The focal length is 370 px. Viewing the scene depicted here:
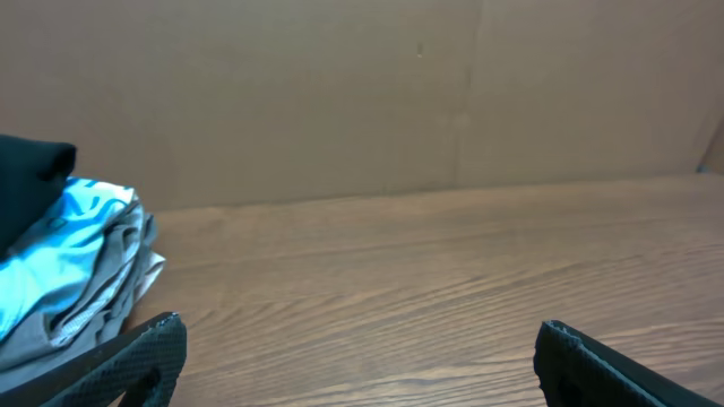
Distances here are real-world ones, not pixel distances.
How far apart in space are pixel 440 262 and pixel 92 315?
0.389m

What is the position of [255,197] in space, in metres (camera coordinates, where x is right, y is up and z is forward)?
(-0.186, 0.012, 0.631)

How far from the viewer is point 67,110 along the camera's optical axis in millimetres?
500

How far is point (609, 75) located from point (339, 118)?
1.778 ft

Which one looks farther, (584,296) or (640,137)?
(640,137)

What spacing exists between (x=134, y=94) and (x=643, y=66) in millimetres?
912

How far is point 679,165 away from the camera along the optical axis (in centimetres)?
88.3

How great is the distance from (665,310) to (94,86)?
78.7cm

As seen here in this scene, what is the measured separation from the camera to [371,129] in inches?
24.86

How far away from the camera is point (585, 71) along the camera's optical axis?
0.694 m

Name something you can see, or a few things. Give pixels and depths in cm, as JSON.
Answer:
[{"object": "brown cardboard wall", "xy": [362, 91], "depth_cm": 59.6}]

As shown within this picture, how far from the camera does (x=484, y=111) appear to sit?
2.214 ft

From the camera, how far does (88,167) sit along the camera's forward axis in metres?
0.540

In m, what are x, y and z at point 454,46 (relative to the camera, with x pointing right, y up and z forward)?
(0.149, 0.260, 0.605)

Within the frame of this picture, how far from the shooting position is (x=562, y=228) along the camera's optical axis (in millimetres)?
603

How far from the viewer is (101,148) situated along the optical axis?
1.751ft

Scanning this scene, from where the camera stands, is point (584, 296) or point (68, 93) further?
point (68, 93)

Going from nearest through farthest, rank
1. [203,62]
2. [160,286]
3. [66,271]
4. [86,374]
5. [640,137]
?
[86,374]
[66,271]
[160,286]
[203,62]
[640,137]
